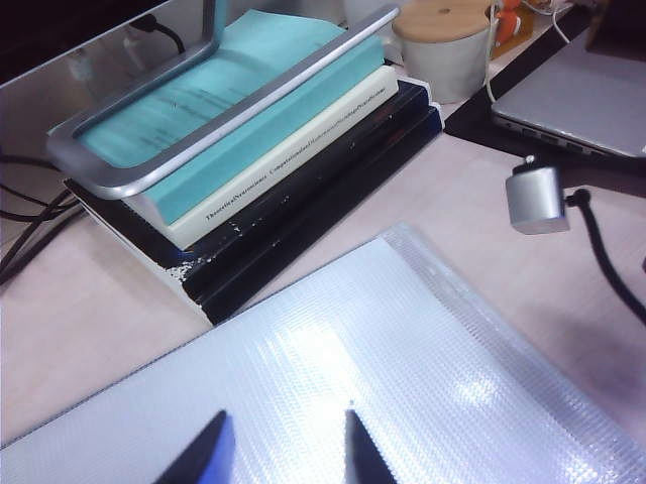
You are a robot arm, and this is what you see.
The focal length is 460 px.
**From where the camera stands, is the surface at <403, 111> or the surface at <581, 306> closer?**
The surface at <581, 306>

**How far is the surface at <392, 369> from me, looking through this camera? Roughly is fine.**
29 centimeters

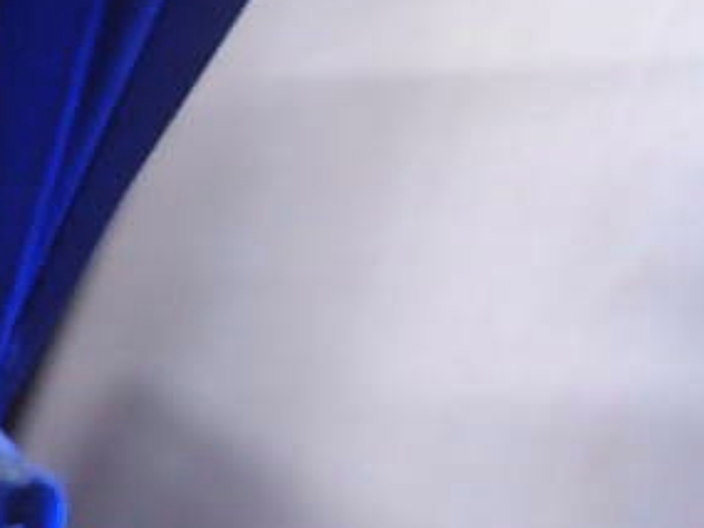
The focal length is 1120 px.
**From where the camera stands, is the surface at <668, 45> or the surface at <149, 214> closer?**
The surface at <668, 45>

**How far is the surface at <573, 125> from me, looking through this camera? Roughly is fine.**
31 centimeters

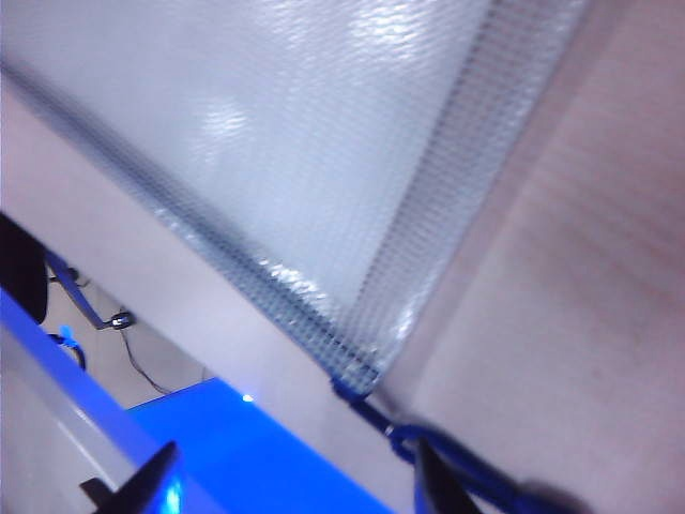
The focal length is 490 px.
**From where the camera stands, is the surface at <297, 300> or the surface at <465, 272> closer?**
The surface at <465, 272>

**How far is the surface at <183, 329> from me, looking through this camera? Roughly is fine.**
23 centimeters

